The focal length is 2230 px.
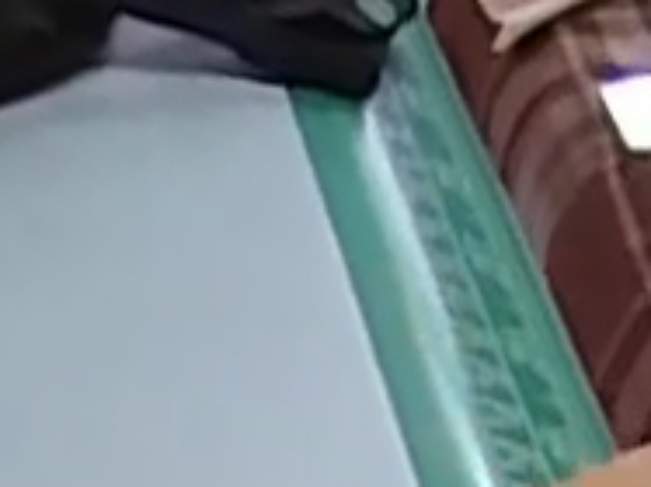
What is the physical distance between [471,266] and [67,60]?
0.293 feet

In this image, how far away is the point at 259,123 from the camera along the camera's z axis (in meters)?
0.415

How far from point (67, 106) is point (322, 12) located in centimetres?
5.3

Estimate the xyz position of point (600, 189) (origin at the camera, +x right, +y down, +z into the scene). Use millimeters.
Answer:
(108, -21, 882)

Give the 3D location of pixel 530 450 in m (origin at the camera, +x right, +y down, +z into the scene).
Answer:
(0.032, 0.032, 0.352)

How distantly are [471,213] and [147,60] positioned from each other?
69mm

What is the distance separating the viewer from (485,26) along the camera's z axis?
94.3cm

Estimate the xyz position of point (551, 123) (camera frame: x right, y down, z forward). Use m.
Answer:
(0.091, -0.049, 0.907)

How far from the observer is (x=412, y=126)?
0.426m

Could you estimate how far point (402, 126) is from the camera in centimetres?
42.4

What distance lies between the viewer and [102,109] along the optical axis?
414mm

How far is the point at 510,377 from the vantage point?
1.198ft

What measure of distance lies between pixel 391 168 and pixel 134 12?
0.192ft

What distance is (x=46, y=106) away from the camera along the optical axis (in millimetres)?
413

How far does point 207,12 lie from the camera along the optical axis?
42.3 centimetres

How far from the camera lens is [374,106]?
0.420 m
